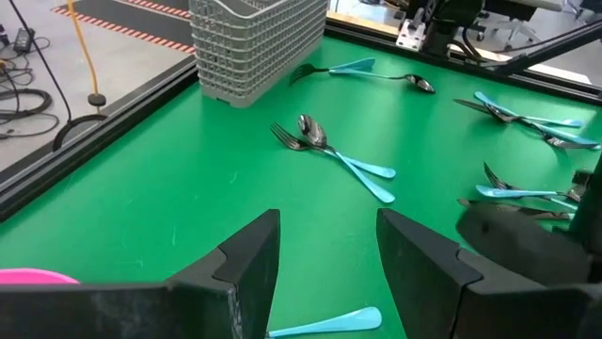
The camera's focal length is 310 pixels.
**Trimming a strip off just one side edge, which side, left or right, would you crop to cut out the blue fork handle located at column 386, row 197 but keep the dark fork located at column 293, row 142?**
right

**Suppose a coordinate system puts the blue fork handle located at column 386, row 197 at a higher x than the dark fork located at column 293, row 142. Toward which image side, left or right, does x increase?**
right

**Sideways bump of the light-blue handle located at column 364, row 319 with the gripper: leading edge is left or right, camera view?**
right

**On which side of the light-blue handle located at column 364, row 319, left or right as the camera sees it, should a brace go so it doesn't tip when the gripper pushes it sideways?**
right

